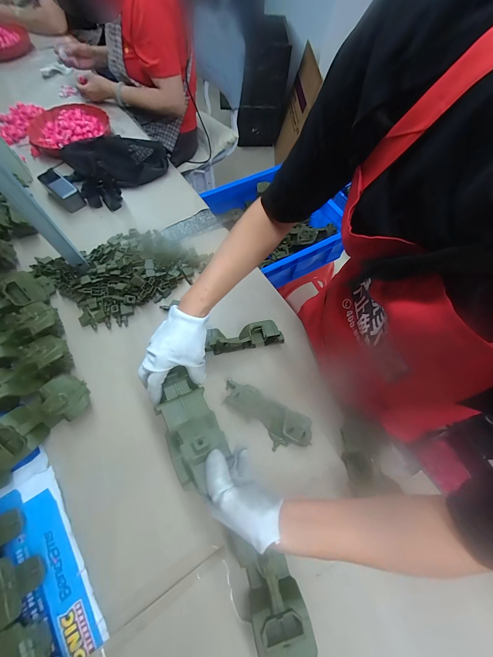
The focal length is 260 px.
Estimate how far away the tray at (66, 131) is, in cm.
86.6
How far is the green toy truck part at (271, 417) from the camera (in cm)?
51.5
